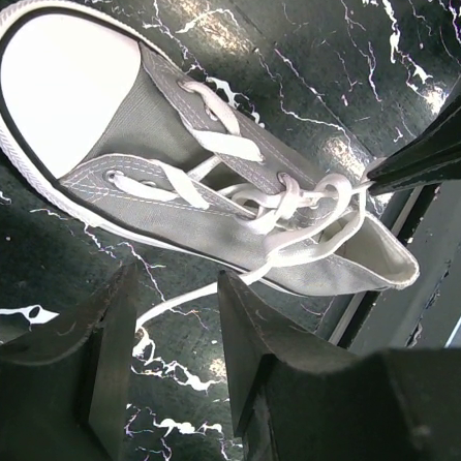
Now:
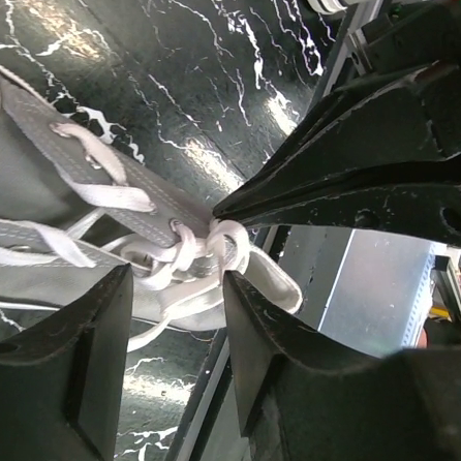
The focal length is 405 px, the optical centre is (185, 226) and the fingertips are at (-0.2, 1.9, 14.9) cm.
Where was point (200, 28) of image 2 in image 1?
[330, 2]
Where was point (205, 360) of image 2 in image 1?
[314, 333]
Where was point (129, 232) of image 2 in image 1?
[240, 179]
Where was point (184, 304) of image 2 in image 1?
[286, 252]
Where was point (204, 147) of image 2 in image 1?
[326, 120]
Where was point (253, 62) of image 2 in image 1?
[389, 35]
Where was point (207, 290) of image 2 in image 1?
[307, 237]
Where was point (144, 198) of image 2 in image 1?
[254, 149]
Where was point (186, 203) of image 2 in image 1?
[296, 161]
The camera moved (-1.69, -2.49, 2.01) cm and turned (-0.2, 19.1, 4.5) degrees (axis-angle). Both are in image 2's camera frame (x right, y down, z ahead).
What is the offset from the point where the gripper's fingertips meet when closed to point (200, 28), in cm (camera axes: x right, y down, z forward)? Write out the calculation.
Match in image 1: (330, 2)
Lens distortion: small, but the parallax is too slight for a reliable depth
Estimated depth ~ 25.8 cm
Right of the camera = (x - centre x) * depth / focal length = (200 - 185) * 25.8 / 405 = 1.0 cm
Down from the camera = (y - centre y) * depth / focal length = (28 - 226) * 25.8 / 405 = -12.6 cm
Offset = (right, down, depth) - fingertips = (1.0, -12.6, 25.8) - (-0.2, 1.9, 14.9) = (1.2, -14.5, 10.9) cm
If I closed now, would that point be between the fingertips? no
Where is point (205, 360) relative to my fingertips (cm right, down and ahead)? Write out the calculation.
Match in image 1: (314, 333)
Lens distortion: small
With the camera's turn undone = (314, 333) rotated by (0.2, -19.1, -4.5) degrees = (182, 321)
Shift in y = 321 - 360 = -39 px
Pixels from centre = 321 - 226 = 95 px
Depth = (focal length * move down - pixels from centre * move ahead) / shift = (405 * (-2.49) - 95 * 2.01) / (-39) = (-1008.45 - 190.95) / (-39) = -1199.4 / (-39) = 30.8 cm
Right of the camera = (x - centre x) * depth / focal length = (205 - 185) * 30.8 / 405 = 1.5 cm
Down from the camera = (y - centre y) * depth / focal length = (360 - 226) * 30.8 / 405 = 10.2 cm
Offset = (right, down, depth) - fingertips = (1.5, 10.2, 30.8) - (-0.2, 1.9, 14.9) = (1.7, 8.3, 15.9) cm
If I closed now, would that point be between the fingertips? no
